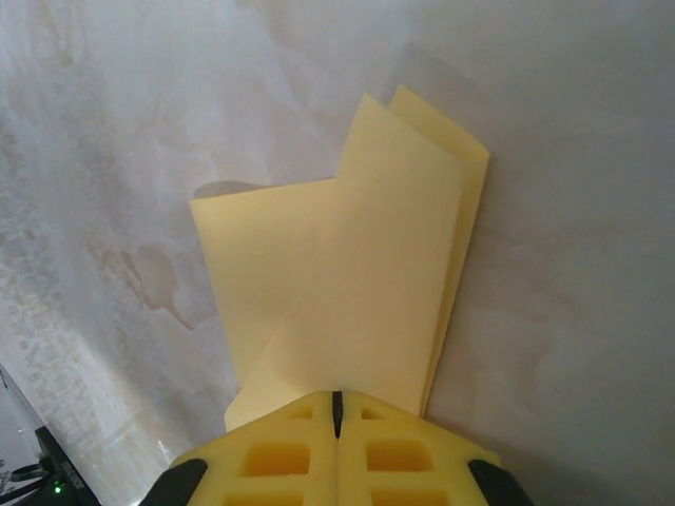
sensor-to-marbled table at (571,315) distance: 5.6 centimeters.
farther one between the spot at pixel (207,296) and the yellow paper at (347,275): The spot at pixel (207,296).
line length the spot at pixel (488,240) to the marbled table at (571,315): 1.5 centimeters.
the yellow paper at (347,275) distance from the spot at pixel (363,419): 2.8 centimeters.
shallower of the spot at pixel (493,260) and the spot at pixel (29,318): The spot at pixel (493,260).
est. distance the spot at pixel (225,358) to the spot at pixel (29,318): 28.7 centimeters.
